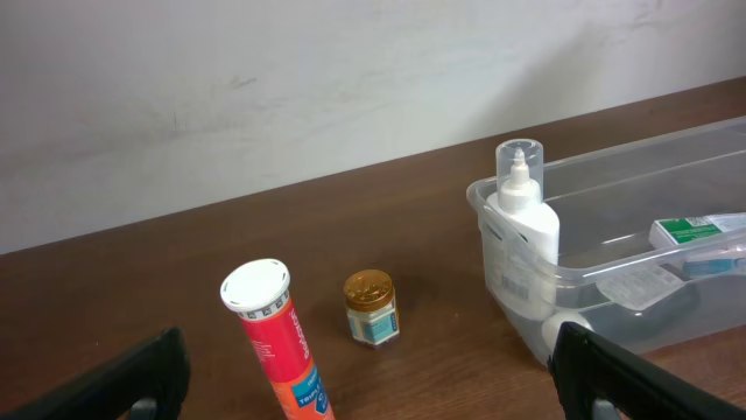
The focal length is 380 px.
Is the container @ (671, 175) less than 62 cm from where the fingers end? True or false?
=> true
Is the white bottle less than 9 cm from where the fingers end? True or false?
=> false
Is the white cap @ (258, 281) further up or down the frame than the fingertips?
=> up
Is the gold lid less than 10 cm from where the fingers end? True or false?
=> false
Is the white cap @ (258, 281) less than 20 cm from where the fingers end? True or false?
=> true
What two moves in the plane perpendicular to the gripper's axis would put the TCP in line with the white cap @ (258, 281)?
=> left by 5.5 cm, down by 3.9 cm
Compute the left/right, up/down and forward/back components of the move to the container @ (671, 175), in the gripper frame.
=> right by 27.9 cm, down by 5.3 cm, forward by 25.9 cm
